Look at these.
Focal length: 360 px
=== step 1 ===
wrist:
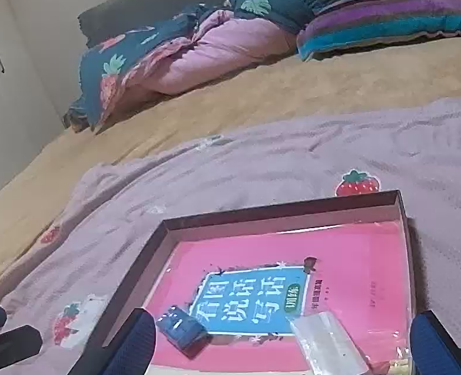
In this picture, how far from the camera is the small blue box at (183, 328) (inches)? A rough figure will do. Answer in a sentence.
The estimated depth of the small blue box at (183, 328) from the camera is 13 inches.
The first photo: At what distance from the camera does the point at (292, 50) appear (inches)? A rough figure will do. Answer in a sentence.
The camera is separated from the point at (292, 50) by 50 inches.
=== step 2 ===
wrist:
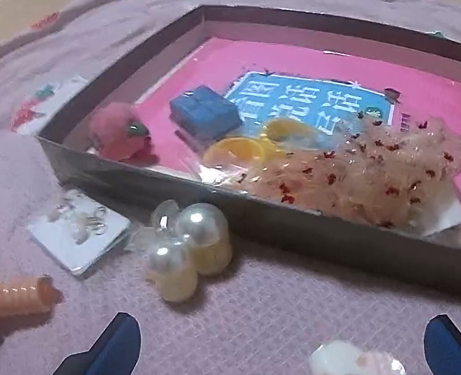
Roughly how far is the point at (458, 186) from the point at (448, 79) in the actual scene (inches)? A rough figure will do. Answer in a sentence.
From the point at (458, 186) to the point at (448, 79) it is 6 inches.
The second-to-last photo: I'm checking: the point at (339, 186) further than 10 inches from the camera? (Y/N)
Y
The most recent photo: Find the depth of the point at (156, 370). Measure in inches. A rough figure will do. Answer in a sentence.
From where the picture was taken, the point at (156, 370) is about 5 inches away.
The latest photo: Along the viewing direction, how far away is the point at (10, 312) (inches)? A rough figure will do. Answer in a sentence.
The point at (10, 312) lies at roughly 6 inches from the camera.
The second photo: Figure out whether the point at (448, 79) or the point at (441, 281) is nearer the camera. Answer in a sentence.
Between the point at (441, 281) and the point at (448, 79), the lens is nearest to the point at (441, 281).
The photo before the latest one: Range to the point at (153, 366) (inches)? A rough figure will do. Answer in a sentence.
The distance between the lens and the point at (153, 366) is 13 inches.
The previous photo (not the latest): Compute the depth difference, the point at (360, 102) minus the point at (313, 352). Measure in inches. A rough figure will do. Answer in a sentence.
The range offset of the point at (360, 102) beyond the point at (313, 352) is 17 inches.
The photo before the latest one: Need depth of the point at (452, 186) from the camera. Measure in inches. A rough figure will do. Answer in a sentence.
The z-distance from the camera to the point at (452, 186) is 14 inches.
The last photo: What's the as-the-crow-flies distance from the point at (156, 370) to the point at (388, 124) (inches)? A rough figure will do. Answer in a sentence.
The vector from the point at (156, 370) to the point at (388, 124) has a length of 8 inches.
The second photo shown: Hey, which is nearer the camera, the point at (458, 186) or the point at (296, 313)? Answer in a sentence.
Between the point at (458, 186) and the point at (296, 313), the one closer to the camera is the point at (296, 313).
